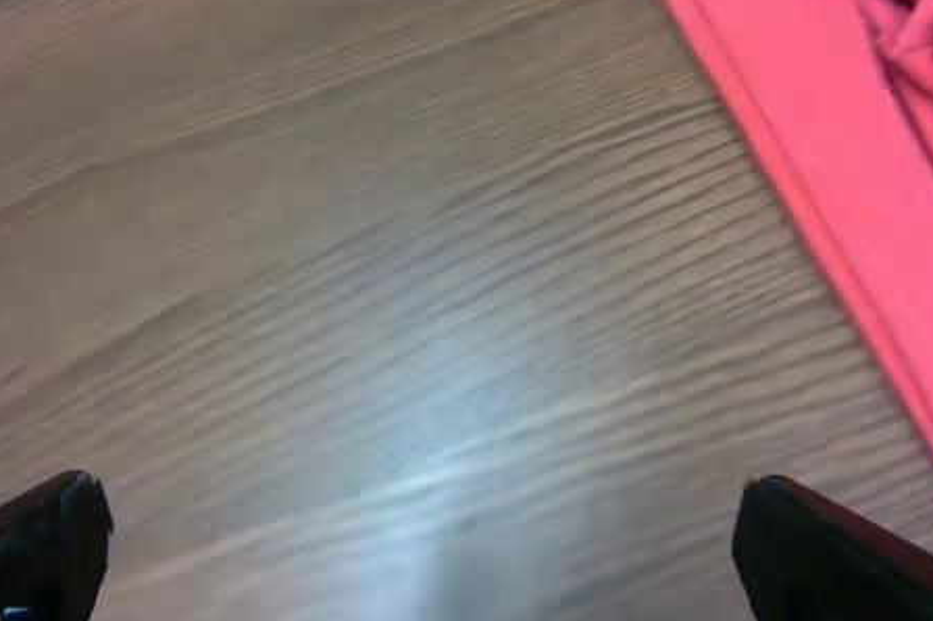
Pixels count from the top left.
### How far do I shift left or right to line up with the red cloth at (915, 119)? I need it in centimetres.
right by 23.2

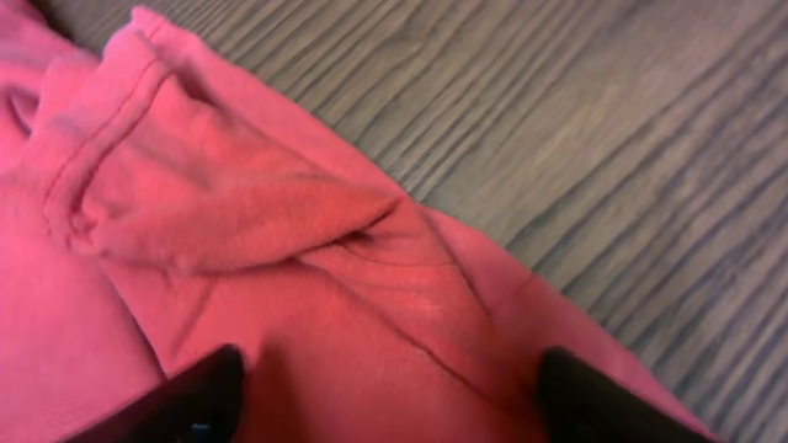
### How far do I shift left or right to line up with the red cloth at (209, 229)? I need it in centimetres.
left by 5.0

